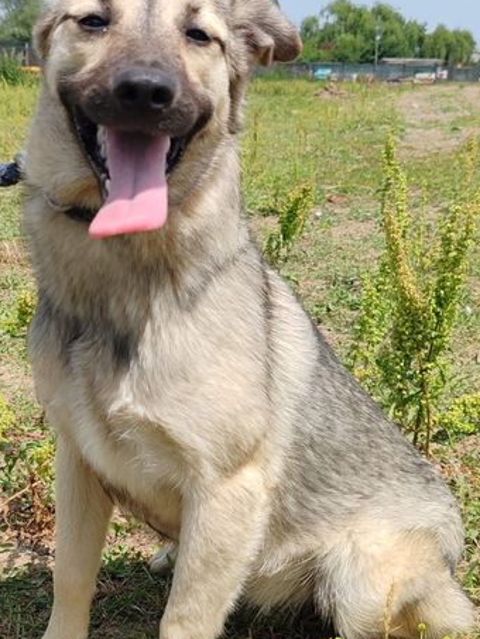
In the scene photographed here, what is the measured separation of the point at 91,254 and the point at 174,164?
1.03ft

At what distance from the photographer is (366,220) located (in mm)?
8465

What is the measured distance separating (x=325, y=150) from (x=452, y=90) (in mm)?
24895

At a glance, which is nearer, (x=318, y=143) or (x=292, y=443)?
(x=292, y=443)

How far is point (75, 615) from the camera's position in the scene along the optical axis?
8.17 ft

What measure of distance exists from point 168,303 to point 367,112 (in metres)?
21.1

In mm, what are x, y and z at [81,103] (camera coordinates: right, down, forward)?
(-388, -529, 2107)

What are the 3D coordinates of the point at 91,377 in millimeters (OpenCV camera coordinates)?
(-375, 144, 2185)

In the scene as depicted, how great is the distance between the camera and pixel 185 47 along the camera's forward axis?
234 cm

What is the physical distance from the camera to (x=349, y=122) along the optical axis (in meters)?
18.9

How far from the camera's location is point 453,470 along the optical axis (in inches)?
147

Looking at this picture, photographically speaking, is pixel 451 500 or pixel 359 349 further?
pixel 359 349

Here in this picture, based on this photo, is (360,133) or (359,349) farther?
(360,133)

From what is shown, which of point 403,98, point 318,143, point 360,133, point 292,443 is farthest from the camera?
point 403,98

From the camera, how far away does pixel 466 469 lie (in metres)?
3.74

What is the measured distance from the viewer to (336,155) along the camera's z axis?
1282 centimetres

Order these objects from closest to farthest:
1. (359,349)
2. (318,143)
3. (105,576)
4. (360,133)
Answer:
(105,576) → (359,349) → (318,143) → (360,133)

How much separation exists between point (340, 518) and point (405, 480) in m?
0.27

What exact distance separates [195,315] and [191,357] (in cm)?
12

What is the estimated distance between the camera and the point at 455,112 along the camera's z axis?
2386 centimetres

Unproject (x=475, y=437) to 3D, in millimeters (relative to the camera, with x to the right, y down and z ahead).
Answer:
(1046, 527, 4023)

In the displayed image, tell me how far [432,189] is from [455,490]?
6996 millimetres

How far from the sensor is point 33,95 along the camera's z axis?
17.9m
